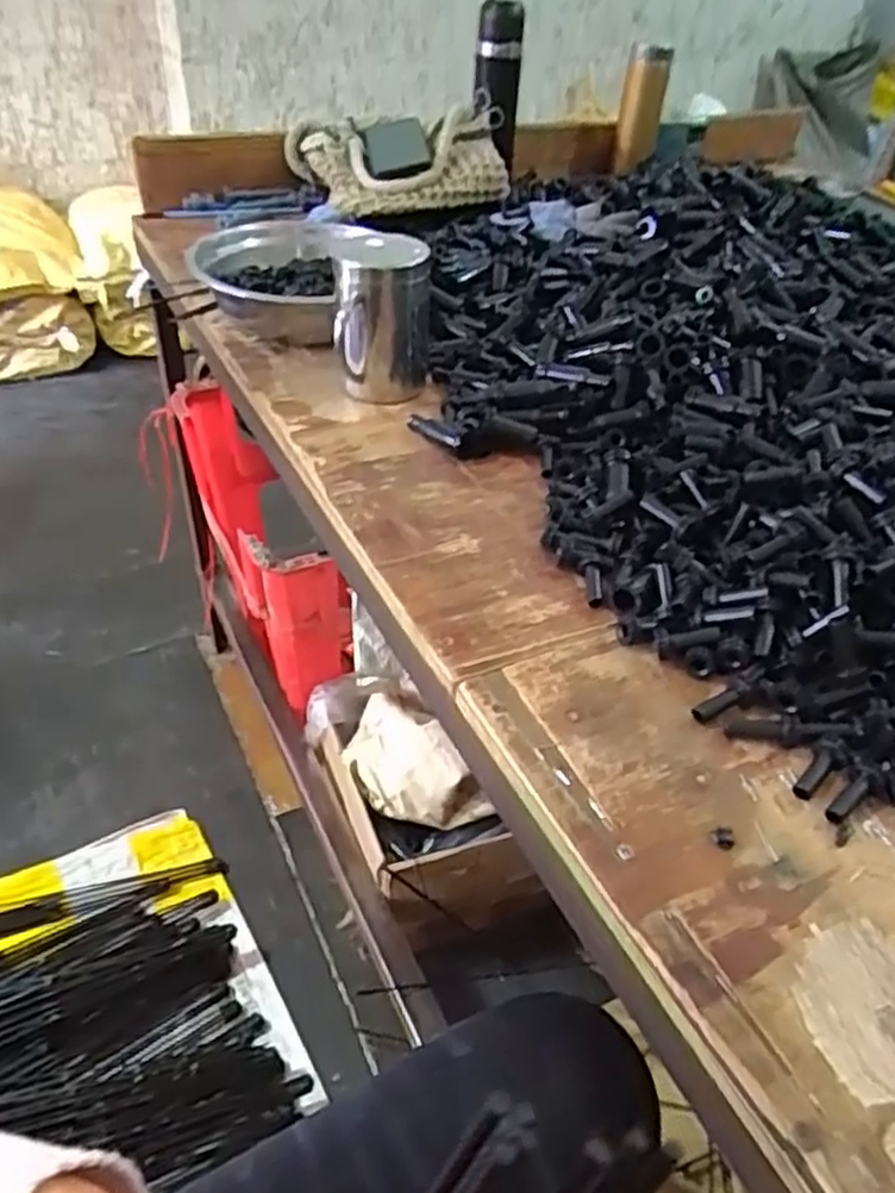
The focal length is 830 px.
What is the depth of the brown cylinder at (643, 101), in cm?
126.4
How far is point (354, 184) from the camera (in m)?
1.042
